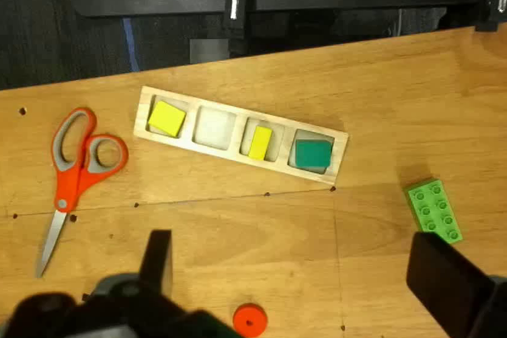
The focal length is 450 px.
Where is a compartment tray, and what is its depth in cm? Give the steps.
Pixel: (236, 145)
Endpoints: (137, 111), (341, 159)
Span in the image = sqrt((341 - 137)**2 + (159 - 111)**2) = 210 px
Real span ~ 21.9 cm
Depth = focal length * real span / span in the image = 450 * 21.9 / 210 = 46.9 cm
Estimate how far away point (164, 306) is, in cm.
10.8
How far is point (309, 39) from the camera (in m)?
1.027
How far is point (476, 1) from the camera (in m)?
0.415
